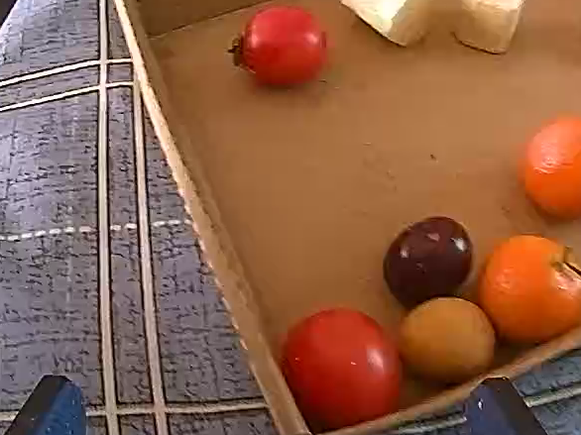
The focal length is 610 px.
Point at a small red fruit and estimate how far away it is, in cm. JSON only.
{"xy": [281, 48], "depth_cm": 22.3}
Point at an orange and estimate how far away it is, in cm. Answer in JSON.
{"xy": [533, 293], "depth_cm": 16.1}
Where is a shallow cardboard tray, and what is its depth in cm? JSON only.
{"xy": [296, 186], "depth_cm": 21.5}
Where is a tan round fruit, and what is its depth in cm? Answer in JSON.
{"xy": [445, 338], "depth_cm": 16.3}
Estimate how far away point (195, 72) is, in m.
0.25
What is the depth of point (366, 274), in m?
0.20
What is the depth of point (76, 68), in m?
0.25
